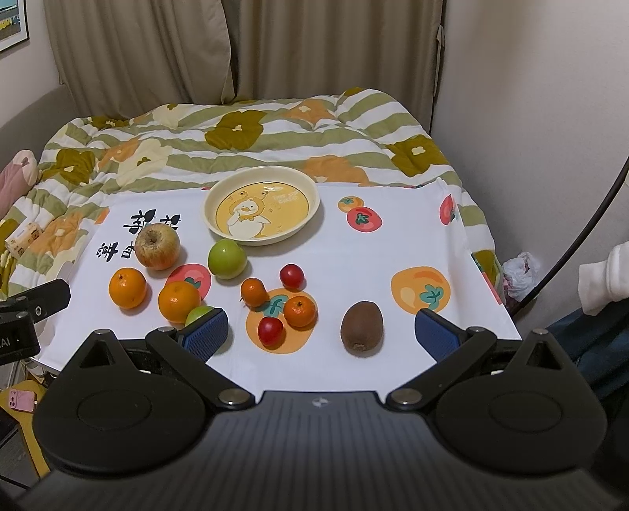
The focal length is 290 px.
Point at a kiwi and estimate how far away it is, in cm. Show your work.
Location: (362, 324)
Edge pixels: (340, 329), (383, 329)
Span in the image = 383 - 340 = 43 px
True span ≈ 5.0 cm
Depth = focal length * true span / span in the image = 290 * 5.0 / 43 = 33.7 cm
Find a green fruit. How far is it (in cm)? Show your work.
Location: (227, 260)
Edge pixels: (212, 246), (240, 274)
Span in the image = sqrt((240 - 212)^2 + (274 - 246)^2) = 40 px
True span ≈ 5.4 cm
Depth = focal length * true span / span in the image = 290 * 5.4 / 40 = 39.1 cm
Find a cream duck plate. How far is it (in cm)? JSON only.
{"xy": [311, 185], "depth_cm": 50.3}
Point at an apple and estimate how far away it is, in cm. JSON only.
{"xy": [157, 247], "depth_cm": 37.5}
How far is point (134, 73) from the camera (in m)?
1.164
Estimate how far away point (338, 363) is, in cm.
32.0
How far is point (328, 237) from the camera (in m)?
0.461
